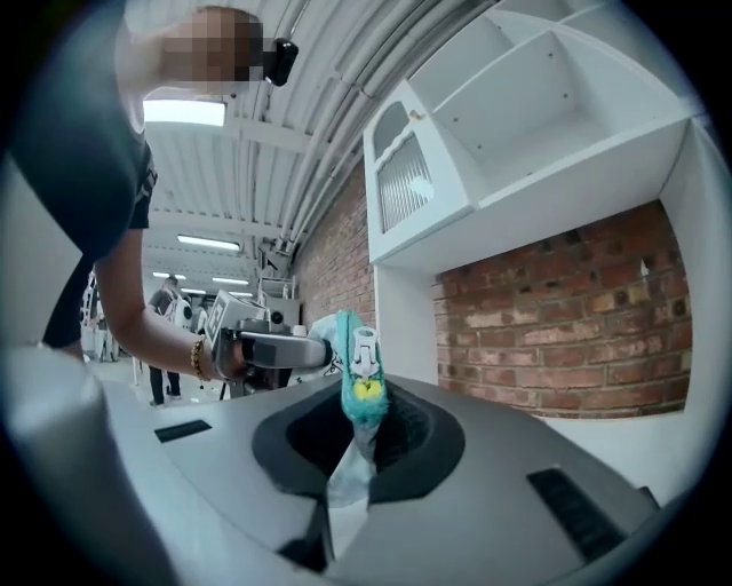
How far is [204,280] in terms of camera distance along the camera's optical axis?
11.516ft

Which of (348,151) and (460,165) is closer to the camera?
(460,165)

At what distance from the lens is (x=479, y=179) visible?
1.080 feet

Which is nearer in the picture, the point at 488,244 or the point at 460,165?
the point at 460,165

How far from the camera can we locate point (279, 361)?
13.7 centimetres

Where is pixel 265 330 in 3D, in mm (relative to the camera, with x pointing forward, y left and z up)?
(195, 124, -52)

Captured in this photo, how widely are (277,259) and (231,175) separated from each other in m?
2.03

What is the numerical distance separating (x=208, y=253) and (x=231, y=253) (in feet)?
1.77

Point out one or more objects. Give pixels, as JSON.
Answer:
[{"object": "white zip slider", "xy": [363, 347]}, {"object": "teal zip band", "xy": [363, 401]}]

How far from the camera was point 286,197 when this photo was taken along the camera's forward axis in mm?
2250

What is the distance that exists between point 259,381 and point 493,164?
74.3cm

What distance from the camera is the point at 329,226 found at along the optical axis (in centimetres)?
183.6

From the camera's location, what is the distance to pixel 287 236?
8.668ft

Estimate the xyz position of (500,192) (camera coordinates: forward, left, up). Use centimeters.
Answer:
(20.1, -20.3, 14.5)

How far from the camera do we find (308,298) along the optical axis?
7.610 ft

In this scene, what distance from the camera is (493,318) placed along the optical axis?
45.1 centimetres

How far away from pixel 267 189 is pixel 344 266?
183.5 cm

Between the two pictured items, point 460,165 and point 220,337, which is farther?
point 460,165
